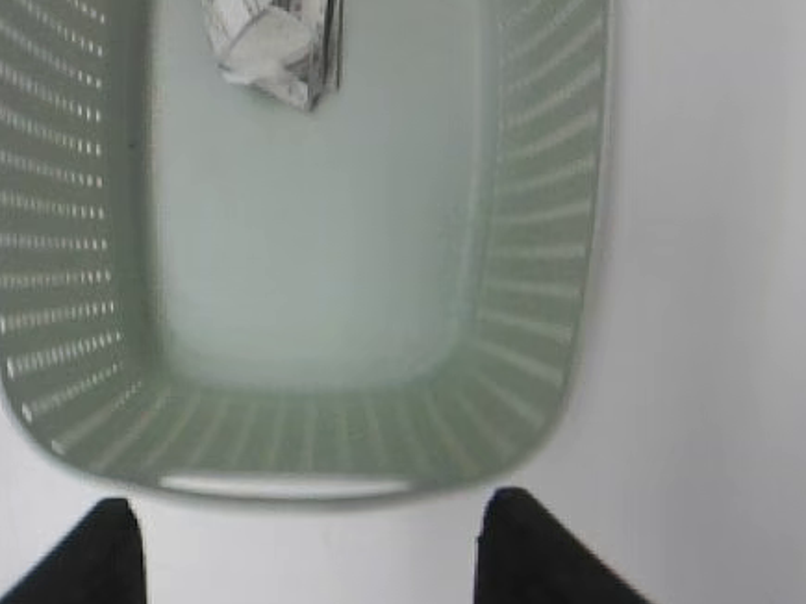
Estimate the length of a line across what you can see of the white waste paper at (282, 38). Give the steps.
Actual size ≈ 4.2 cm
Endpoints: (210, 38), (341, 38)
Size in the image = 341 - 210 = 131 px
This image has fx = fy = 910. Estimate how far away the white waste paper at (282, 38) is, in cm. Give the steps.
Distance from the camera = focal length · actual size / size in the image = 910 · 4.2 / 131 = 29.2 cm
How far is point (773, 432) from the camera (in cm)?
31.1
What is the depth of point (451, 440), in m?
0.271
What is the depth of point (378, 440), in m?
0.281
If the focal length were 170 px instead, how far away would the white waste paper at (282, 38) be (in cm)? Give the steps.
Distance from the camera = focal length · actual size / size in the image = 170 · 4.2 / 131 = 5.5 cm
